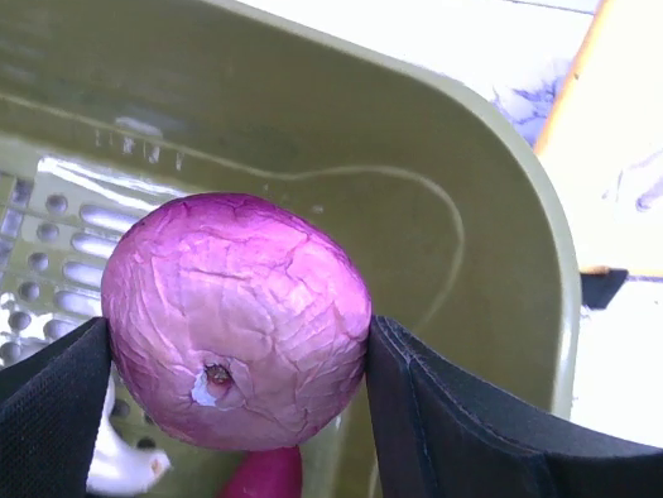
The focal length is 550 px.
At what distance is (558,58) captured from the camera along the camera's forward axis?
428 millimetres

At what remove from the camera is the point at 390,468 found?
125 millimetres

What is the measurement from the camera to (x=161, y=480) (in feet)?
0.87

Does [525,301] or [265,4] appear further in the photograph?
[265,4]

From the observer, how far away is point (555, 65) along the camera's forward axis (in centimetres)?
42.6

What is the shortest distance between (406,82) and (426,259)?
9.1cm

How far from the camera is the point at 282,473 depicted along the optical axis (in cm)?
25.4

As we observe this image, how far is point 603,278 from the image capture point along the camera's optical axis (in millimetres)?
366

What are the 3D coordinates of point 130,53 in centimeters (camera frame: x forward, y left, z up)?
(19.6, 7.5, 7.3)

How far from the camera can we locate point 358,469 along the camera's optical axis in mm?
276

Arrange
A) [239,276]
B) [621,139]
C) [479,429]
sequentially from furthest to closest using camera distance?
[621,139] → [239,276] → [479,429]

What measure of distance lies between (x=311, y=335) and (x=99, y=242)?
199mm

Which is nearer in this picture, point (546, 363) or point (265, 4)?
point (546, 363)

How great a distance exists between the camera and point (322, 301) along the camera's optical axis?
12.8 cm

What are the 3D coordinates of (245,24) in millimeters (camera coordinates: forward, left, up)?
(171, 27, 71)

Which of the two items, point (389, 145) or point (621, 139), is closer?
point (389, 145)

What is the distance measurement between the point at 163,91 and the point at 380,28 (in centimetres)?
21.2

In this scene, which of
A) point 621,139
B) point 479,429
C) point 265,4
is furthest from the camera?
point 265,4

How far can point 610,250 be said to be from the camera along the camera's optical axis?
0.36 metres

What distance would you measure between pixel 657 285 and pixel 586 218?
0.12 metres

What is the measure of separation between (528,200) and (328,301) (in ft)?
0.31

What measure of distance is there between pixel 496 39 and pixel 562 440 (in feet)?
1.30

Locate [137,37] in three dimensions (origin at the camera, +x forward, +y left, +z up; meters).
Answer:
(0.186, 0.068, 0.074)
